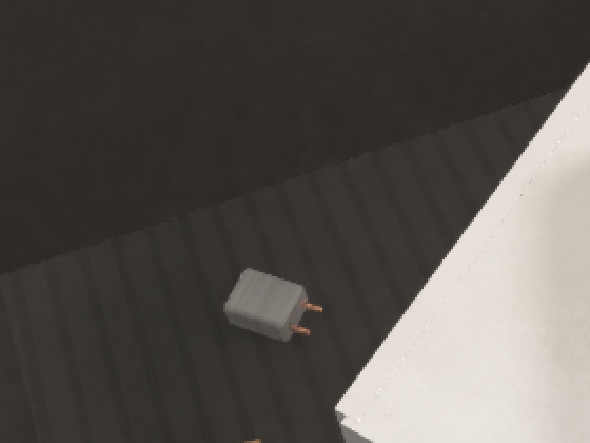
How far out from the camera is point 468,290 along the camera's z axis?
1.441 feet

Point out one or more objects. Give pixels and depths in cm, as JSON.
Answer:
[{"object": "charger", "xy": [268, 304], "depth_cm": 75.8}]

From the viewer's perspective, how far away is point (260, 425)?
2.412 feet

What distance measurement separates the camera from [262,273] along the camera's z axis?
0.775 m

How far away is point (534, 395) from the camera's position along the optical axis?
40.8 cm

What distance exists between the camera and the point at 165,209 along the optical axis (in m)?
1.170
